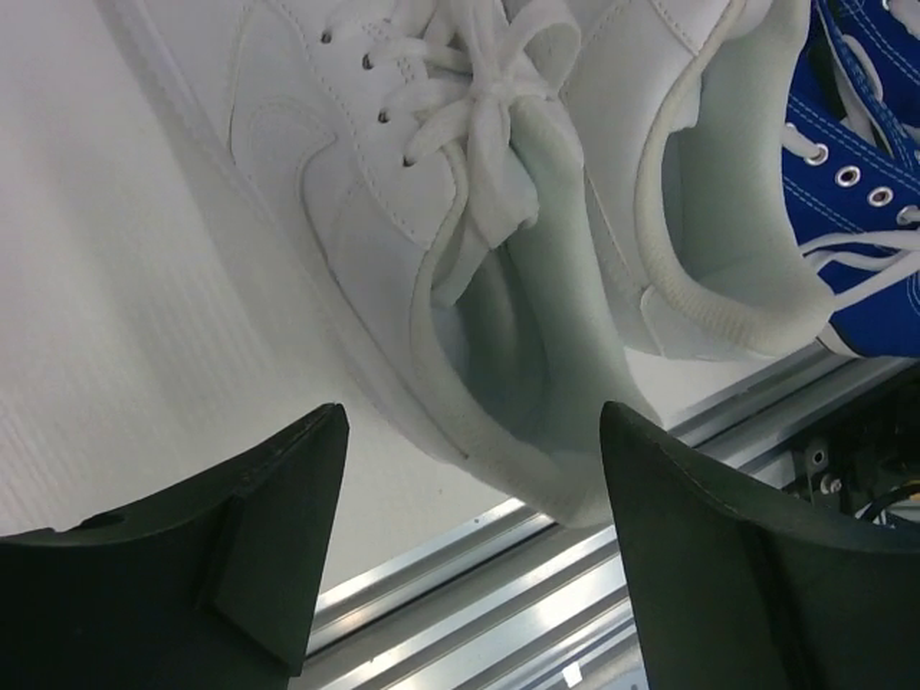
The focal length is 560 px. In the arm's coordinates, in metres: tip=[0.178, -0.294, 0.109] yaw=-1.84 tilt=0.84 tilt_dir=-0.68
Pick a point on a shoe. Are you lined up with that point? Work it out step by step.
Shoe: at (851, 158)
Spot straight below the gripper: (457, 410)
Offset right in the image ≈ 0.197 m
Offset up in the image ≈ 0.090 m
Image right, in the arm's axes = (cos(yaw), sin(yaw)) = (cos(-1.84), sin(-1.84)) = (-0.266, -0.964)
Image up, in the arm's axes = (-sin(yaw), cos(yaw)) = (0.964, -0.266)
Move = offset right × image right + offset up × image up = 0.197 × (-0.266, -0.964) + 0.090 × (0.964, -0.266) = (0.034, -0.214) m
Goal = tip + move = (0.178, -0.294) + (0.034, -0.214) = (0.212, -0.508) m
Length of the move = √(0.034² + (-0.214)²) = 0.217 m
Lined up (within 0.02 m)? 0.217 ≥ 0.02, so no
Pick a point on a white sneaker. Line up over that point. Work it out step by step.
White sneaker: at (375, 151)
Spot straight below the gripper: (457, 410)
Offset right in the image ≈ -0.025 m
Offset up in the image ≈ 0.067 m
Image right, in the arm's axes = (cos(yaw), sin(yaw)) = (cos(-1.84), sin(-1.84)) = (-0.266, -0.964)
Image up, in the arm's axes = (-sin(yaw), cos(yaw)) = (0.964, -0.266)
Move = offset right × image right + offset up × image up = -0.025 × (-0.266, -0.964) + 0.067 × (0.964, -0.266) = (0.071, 0.006) m
Goal = tip + move = (0.178, -0.294) + (0.071, 0.006) = (0.249, -0.288) m
Length of the move = √(0.071² + 0.006²) = 0.071 m
Lined up to begin with (within 0.02 m)? 0.071 ≥ 0.02, so no
